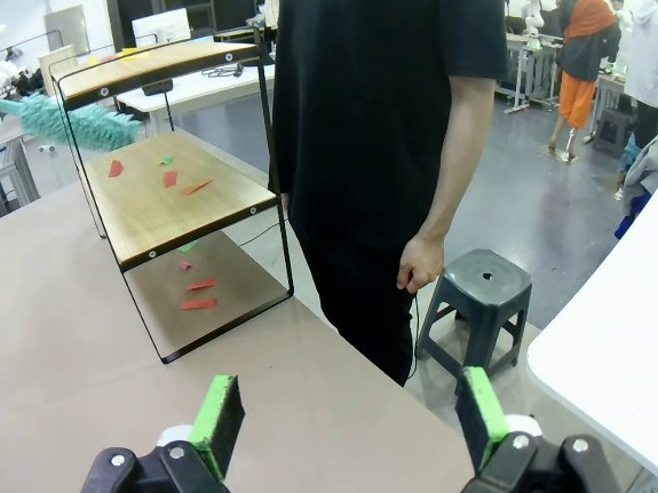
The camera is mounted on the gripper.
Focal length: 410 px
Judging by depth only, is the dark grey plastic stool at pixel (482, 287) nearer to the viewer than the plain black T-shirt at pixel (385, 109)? No
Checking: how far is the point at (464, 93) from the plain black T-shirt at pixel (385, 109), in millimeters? ~107 mm
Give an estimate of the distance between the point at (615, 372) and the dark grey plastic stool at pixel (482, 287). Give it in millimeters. ~802 mm
